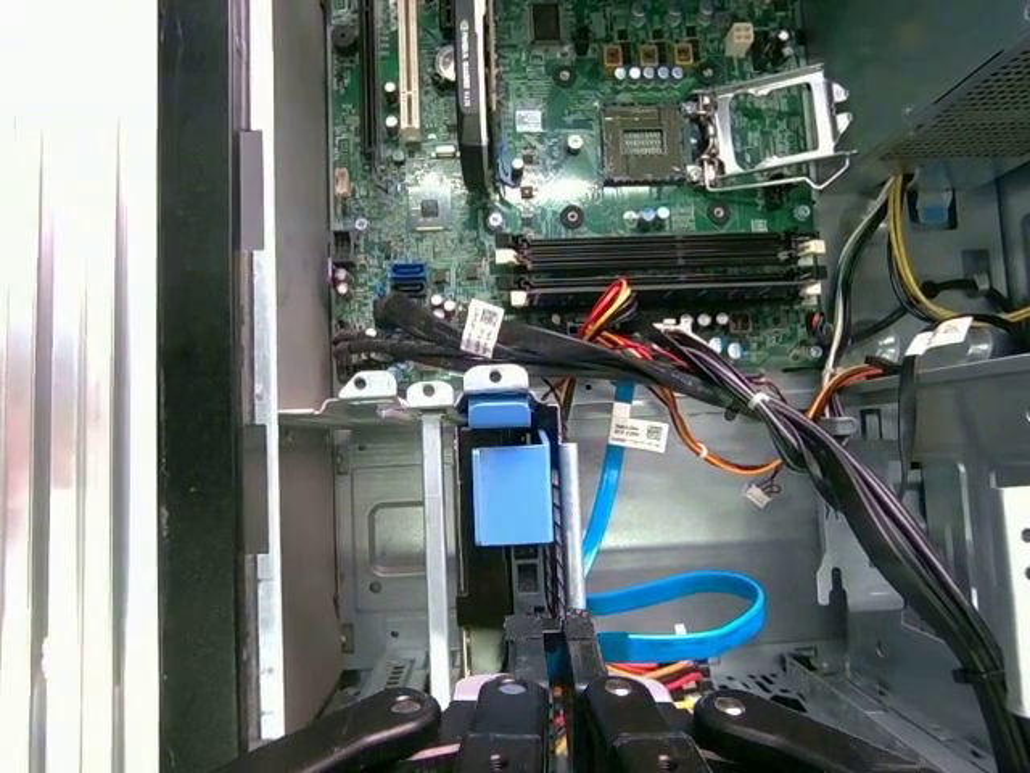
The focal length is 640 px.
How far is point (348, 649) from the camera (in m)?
0.310
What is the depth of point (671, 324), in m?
0.296
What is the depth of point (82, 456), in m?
0.320
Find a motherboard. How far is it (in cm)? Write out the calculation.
Location: (535, 152)
Opposite edges: (330, 184), (810, 184)
Apparent span = 810 - 330 = 480 px
True span ≈ 24.2 cm
Depth = focal length × true span / apparent span = 640 × 24.2 / 480 = 32.3 cm
